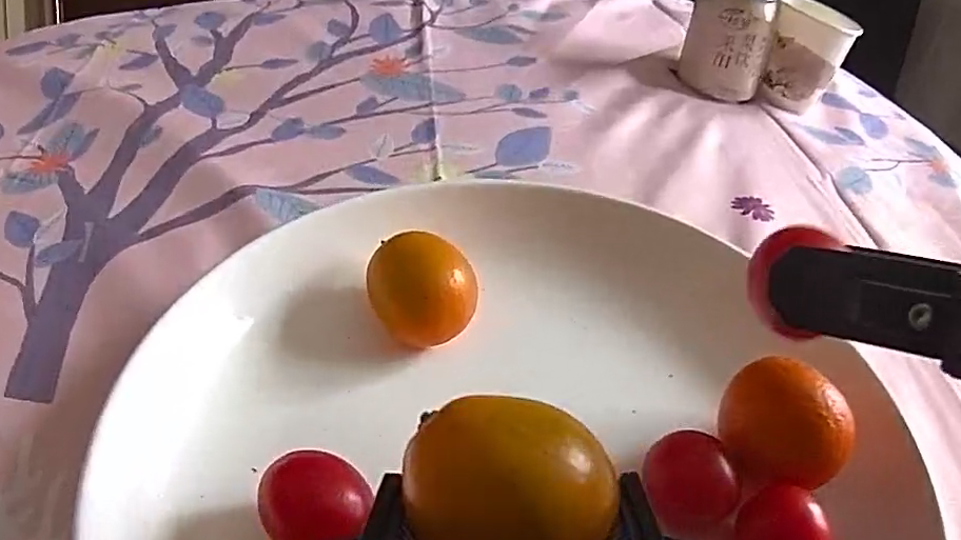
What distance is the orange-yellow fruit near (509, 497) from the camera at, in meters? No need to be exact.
0.10m
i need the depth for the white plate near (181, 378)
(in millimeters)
179mm
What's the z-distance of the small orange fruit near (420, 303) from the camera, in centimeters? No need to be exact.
21cm
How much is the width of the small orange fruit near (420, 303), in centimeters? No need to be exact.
4cm
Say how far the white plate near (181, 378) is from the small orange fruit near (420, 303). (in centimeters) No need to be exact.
8cm
